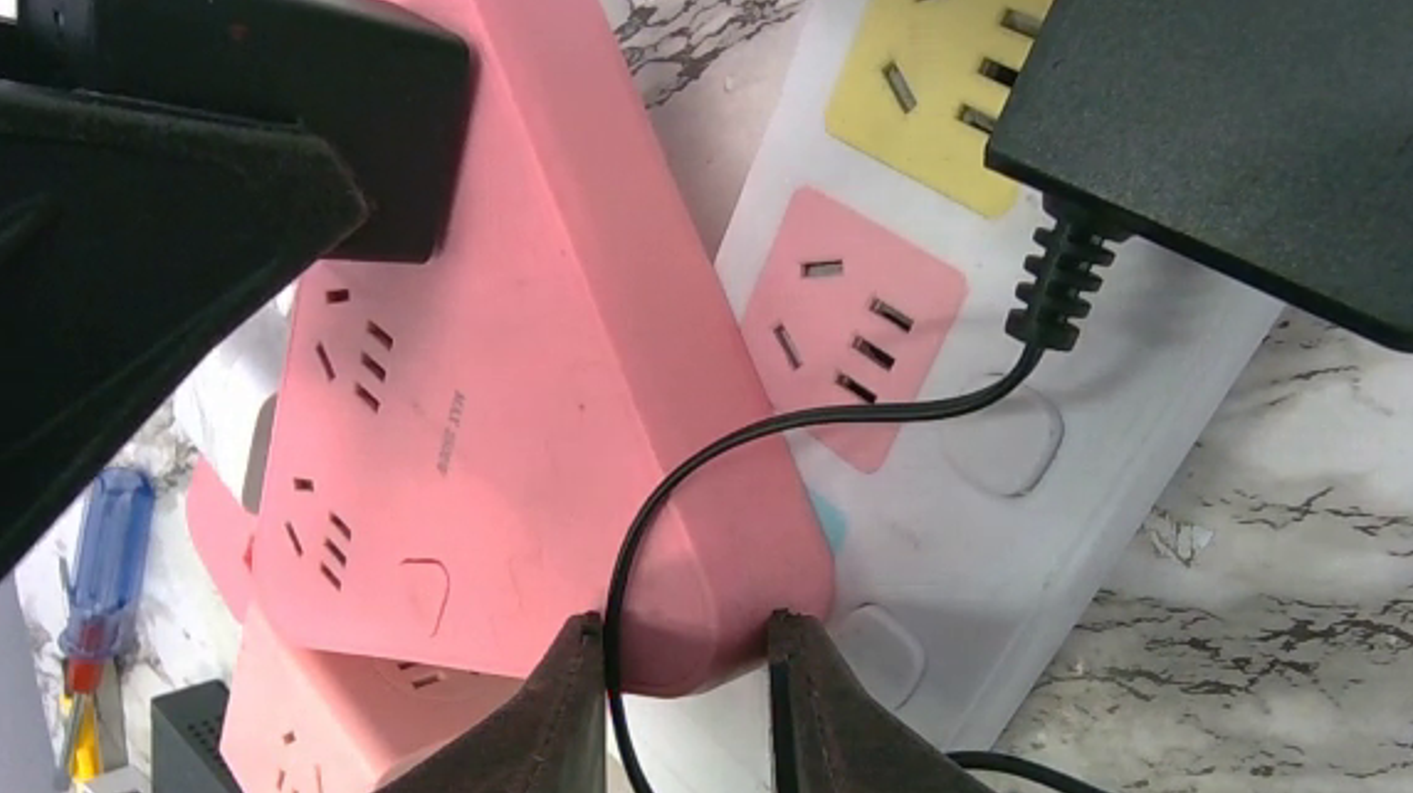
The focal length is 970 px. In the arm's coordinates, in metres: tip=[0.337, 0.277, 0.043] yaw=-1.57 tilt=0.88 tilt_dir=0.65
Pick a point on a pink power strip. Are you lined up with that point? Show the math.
Pink power strip: pixel (490, 401)
Spot straight below the gripper: (715, 640)
Error right in the image ≈ -0.035 m
Error up in the image ≈ 0.036 m
Image right, in the arm's axes = (cos(yaw), sin(yaw)) = (cos(-1.57), sin(-1.57)) = (0.001, -1.000)
Image up, in the arm's axes = (-sin(yaw), cos(yaw)) = (1.000, 0.001)
Move = error right * image right + error up * image up = -0.035 * (0.001, -1.000) + 0.036 * (1.000, 0.001) = (0.036, 0.035) m
Goal = tip + move = (0.337, 0.277) + (0.036, 0.035) = (0.373, 0.312) m
Length of the move = sqrt(0.036^2 + 0.035^2) = 0.050 m
Lined up (within 0.02 m)? 0.050 >= 0.02, so no
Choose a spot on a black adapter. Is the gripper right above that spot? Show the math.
Black adapter: pixel (1285, 97)
Spot straight below the gripper: (715, 640)
Error right in the image ≈ 0.076 m
Error up in the image ≈ 0.065 m
Image right, in the arm's axes = (cos(yaw), sin(yaw)) = (cos(-1.57), sin(-1.57)) = (0.001, -1.000)
Image up, in the arm's axes = (-sin(yaw), cos(yaw)) = (1.000, 0.001)
Move = error right * image right + error up * image up = 0.076 * (0.001, -1.000) + 0.065 * (1.000, 0.001) = (0.065, -0.076) m
Goal = tip + move = (0.337, 0.277) + (0.065, -0.076) = (0.402, 0.201) m
Length of the move = sqrt(0.065^2 + (-0.076)^2) = 0.100 m
Lined up (within 0.02 m)? 0.100 >= 0.02, so no
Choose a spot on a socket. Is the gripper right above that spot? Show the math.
Socket: pixel (853, 310)
Spot straight below the gripper: (715, 640)
Error right in the image ≈ 0.014 m
Error up in the image ≈ 0.049 m
Image right, in the arm's axes = (cos(yaw), sin(yaw)) = (cos(-1.57), sin(-1.57)) = (0.001, -1.000)
Image up, in the arm's axes = (-sin(yaw), cos(yaw)) = (1.000, 0.001)
Move = error right * image right + error up * image up = 0.014 * (0.001, -1.000) + 0.049 * (1.000, 0.001) = (0.049, -0.014) m
Goal = tip + move = (0.337, 0.277) + (0.049, -0.014) = (0.386, 0.263) m
Length of the move = sqrt(0.049^2 + (-0.014)^2) = 0.051 m
Lined up (within 0.02 m)? 0.051 >= 0.02, so no
